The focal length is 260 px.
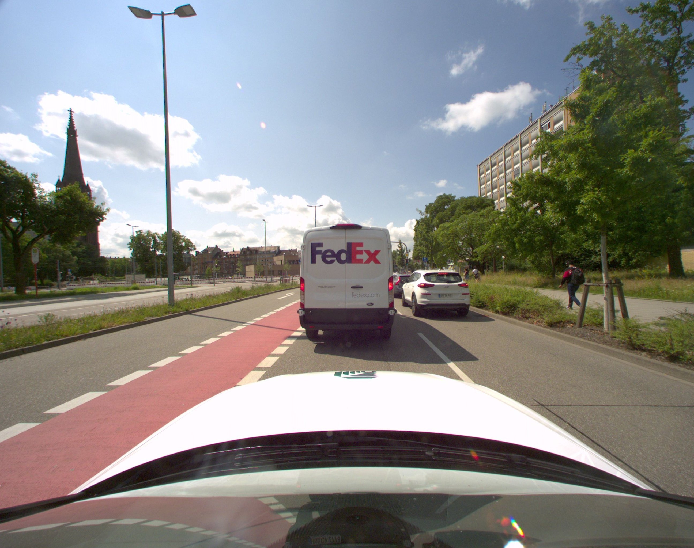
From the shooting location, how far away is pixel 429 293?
8.58m

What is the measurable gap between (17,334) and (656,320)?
12.4 metres

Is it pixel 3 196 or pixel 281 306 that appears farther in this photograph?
pixel 3 196

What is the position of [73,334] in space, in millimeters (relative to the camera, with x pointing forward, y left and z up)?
(6191, 6637, -1450)

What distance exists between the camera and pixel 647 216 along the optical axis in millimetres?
12633

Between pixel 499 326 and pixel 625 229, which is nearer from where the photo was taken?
pixel 499 326

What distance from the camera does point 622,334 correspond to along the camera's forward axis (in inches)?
190

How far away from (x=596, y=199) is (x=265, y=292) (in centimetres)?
1780

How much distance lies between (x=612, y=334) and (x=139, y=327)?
11.3m

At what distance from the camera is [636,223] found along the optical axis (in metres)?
12.9

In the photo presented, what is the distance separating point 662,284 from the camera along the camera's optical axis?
10.6 m

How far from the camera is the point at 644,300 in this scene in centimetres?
955

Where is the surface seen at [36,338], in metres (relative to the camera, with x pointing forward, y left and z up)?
(5.55, 6.74, -1.40)

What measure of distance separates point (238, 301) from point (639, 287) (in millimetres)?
18742

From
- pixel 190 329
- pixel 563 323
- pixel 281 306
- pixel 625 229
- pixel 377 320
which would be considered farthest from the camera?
pixel 625 229

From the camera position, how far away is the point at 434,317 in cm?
887

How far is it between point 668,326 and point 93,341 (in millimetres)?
11251

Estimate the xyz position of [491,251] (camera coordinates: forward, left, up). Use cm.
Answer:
(2746, -1482, 220)

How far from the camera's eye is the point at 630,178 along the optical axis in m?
4.89

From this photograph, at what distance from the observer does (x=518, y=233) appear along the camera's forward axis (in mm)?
16944

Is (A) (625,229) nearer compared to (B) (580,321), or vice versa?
(B) (580,321)

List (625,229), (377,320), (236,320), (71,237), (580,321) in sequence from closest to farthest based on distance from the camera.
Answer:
(377,320), (580,321), (236,320), (625,229), (71,237)

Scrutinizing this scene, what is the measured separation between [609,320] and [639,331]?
0.95m
